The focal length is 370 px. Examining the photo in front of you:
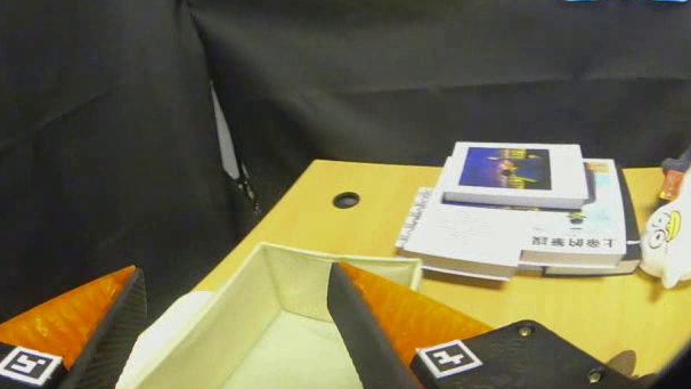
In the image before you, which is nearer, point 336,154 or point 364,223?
point 364,223

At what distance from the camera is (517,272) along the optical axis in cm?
50.7

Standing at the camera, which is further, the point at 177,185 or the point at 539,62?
the point at 177,185

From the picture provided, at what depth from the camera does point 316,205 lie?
2.483 ft

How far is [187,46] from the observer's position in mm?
838

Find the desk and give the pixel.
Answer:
(591, 318)

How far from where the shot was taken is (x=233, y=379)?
0.423 m

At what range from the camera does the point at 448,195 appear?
583mm

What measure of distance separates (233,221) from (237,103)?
44.5 centimetres

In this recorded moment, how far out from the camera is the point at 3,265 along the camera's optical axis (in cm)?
53.8

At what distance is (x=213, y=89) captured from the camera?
0.993 metres

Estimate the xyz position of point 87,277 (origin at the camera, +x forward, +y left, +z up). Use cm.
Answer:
(73.8, 59.7, -26.8)

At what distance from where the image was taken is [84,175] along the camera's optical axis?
68.5cm

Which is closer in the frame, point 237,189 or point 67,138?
point 67,138

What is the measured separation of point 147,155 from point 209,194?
0.859 ft

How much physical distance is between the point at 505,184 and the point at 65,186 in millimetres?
855

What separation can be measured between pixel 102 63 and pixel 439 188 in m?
0.758

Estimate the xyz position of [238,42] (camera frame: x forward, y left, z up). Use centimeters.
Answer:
(85.4, 26.1, 44.4)
